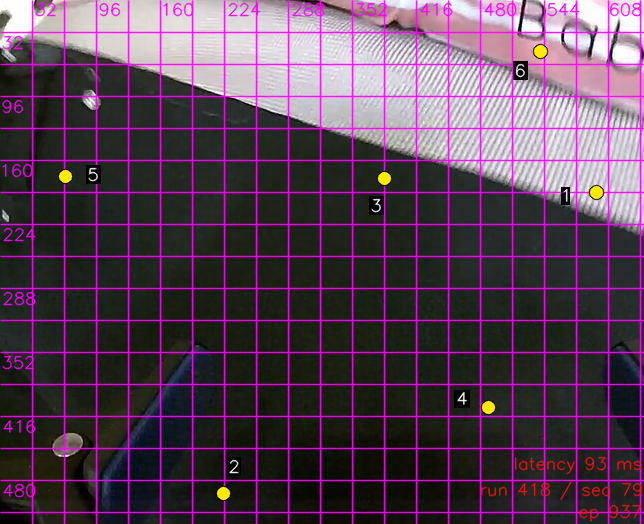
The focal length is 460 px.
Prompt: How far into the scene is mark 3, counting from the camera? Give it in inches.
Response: About 8.7 inches.

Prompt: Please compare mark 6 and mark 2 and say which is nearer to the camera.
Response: Mark 2.

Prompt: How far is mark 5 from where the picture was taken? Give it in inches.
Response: About 10.7 inches.

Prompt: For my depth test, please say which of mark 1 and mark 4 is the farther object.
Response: Mark 1.

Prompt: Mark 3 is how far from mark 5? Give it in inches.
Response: About 8.2 inches.

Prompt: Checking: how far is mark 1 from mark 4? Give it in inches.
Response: About 4.5 inches.

